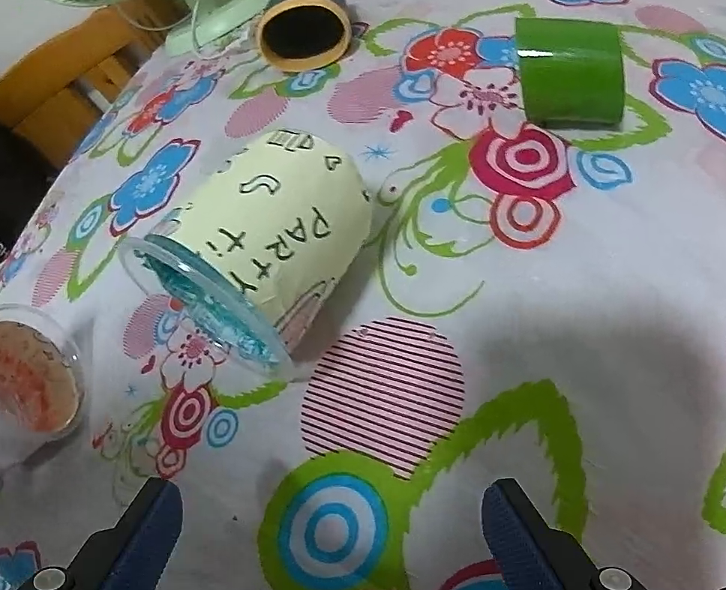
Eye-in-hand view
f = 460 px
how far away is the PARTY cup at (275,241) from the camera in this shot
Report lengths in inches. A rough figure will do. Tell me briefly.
Close to 5 in.
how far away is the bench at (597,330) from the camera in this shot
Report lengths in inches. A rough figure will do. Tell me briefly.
Close to 6 in.
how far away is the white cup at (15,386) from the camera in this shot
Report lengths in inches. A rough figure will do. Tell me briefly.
Close to 7 in.
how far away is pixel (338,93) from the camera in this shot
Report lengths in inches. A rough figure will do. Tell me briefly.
Close to 11 in.
